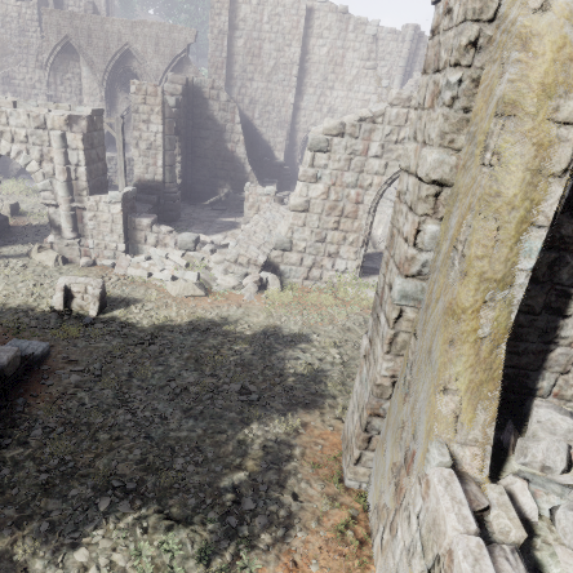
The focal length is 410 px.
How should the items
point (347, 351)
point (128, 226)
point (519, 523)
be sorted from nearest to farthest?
point (519, 523) < point (347, 351) < point (128, 226)

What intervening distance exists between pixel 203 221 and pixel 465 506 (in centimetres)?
1836

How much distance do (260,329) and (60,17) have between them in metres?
29.7

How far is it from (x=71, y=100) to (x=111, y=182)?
10.1 meters

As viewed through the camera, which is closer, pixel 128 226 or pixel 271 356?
pixel 271 356

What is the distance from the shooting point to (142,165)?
18361 millimetres

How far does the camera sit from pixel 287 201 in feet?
79.6

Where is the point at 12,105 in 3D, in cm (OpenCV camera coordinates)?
(-879, -570, 1338)

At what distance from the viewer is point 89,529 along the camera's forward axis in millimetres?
5084

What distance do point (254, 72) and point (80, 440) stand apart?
30112mm

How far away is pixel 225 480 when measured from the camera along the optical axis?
246 inches

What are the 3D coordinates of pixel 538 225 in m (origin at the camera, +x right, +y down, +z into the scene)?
(2.31, -0.53, 4.09)

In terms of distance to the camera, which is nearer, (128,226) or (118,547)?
(118,547)

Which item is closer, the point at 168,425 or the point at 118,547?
the point at 118,547

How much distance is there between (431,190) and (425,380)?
210 cm

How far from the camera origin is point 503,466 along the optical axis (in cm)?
478

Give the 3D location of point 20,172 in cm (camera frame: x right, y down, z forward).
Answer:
(-1697, -711, 2611)

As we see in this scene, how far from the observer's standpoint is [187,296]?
13.0 m

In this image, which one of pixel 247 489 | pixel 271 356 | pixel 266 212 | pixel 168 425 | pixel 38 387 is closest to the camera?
pixel 247 489

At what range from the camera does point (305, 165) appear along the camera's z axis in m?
14.2

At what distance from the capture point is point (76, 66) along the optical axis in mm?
30535

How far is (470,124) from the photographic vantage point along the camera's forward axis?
4.60 m

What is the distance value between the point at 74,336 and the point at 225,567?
23.4 ft
